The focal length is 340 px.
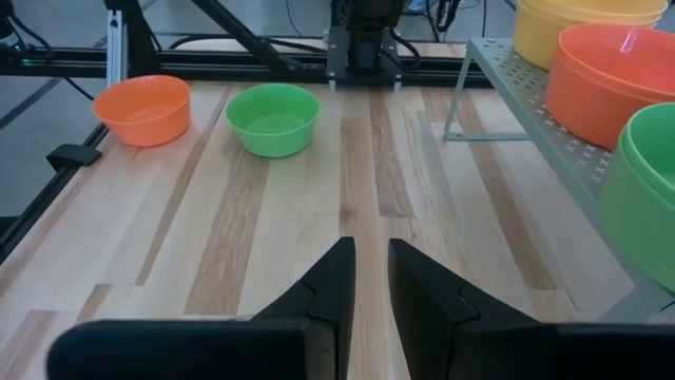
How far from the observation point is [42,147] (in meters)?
1.61

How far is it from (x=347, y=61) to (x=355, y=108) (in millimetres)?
95

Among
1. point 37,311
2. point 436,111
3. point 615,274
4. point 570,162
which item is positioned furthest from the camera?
point 436,111

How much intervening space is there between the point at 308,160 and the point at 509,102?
0.24 m

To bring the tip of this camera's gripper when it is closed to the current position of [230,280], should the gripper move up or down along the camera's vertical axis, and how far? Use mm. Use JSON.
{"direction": "down", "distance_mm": 62}

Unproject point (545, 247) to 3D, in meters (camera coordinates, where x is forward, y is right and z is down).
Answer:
(0.354, 0.212, 0.056)

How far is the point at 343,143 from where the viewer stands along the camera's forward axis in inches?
18.31

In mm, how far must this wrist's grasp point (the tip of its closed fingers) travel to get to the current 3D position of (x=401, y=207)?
284

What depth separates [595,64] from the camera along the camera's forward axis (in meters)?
0.28

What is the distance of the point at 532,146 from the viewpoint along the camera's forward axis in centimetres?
47.1

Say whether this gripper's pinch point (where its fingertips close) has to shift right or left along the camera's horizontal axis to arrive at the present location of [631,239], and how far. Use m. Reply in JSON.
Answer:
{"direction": "right", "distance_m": 0.134}

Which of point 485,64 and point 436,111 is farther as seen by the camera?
point 436,111

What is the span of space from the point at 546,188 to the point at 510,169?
0.05 m

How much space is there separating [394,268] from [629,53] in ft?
1.06

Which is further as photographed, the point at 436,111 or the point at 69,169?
the point at 436,111

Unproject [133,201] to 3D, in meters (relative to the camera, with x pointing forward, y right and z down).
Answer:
(0.381, -0.231, 0.009)

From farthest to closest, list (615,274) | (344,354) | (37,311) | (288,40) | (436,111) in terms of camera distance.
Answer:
(288,40)
(436,111)
(615,274)
(37,311)
(344,354)

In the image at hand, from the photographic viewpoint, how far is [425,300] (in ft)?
0.24

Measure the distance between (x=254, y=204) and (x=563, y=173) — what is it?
0.955 feet

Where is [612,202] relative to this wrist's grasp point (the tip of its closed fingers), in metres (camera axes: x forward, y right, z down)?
(0.065, 0.128, -0.014)

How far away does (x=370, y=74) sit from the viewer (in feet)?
1.81

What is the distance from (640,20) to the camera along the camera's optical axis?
0.28 m

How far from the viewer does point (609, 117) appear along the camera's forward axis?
0.23 metres

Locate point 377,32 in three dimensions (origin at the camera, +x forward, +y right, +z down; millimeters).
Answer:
(529, 56, -248)

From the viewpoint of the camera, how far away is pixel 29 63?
55.9cm

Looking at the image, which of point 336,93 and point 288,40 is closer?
point 336,93

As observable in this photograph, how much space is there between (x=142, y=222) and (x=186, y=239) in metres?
0.06
